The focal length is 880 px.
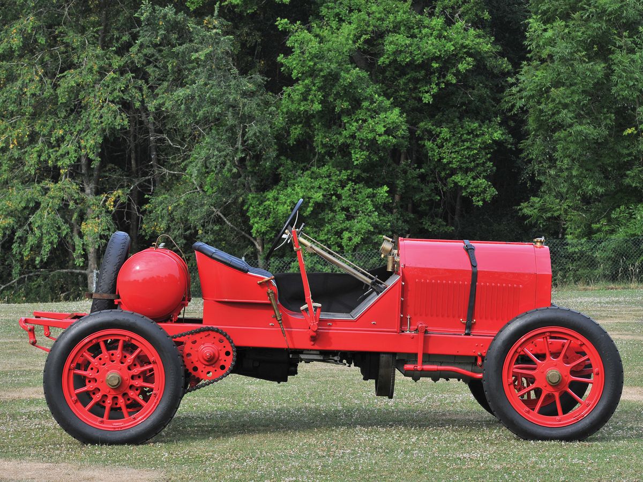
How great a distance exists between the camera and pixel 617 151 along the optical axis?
3206 cm

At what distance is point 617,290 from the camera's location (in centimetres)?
2611

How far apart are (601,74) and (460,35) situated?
526 cm

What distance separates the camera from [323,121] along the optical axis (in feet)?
105

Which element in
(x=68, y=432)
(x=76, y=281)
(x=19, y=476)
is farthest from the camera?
(x=76, y=281)

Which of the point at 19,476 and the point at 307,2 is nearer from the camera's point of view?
the point at 19,476

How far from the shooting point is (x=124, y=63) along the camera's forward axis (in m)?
33.3

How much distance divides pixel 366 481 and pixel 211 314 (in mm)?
2120

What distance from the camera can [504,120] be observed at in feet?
126

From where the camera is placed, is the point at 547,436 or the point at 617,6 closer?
the point at 547,436

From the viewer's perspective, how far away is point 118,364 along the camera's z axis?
6.94m

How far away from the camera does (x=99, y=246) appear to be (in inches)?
1287

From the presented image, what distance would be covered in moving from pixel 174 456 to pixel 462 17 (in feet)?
101

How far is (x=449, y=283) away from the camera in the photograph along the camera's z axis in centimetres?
727

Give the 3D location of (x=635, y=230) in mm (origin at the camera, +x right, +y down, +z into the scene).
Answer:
(10876, -362, 30359)

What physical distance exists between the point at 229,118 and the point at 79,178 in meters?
8.73

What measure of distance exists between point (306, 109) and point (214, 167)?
3.88 metres

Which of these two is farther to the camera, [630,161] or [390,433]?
[630,161]

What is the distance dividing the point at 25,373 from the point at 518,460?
7.68m

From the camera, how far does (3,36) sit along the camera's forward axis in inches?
1326

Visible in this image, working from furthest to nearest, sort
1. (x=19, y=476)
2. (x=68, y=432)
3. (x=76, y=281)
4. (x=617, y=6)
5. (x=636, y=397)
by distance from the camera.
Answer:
(x=76, y=281) → (x=617, y=6) → (x=636, y=397) → (x=68, y=432) → (x=19, y=476)

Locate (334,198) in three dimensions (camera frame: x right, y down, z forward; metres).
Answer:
(0.44, -1.50, 30.94)

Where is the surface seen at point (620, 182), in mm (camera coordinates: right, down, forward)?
(11161, -2192, 32719)
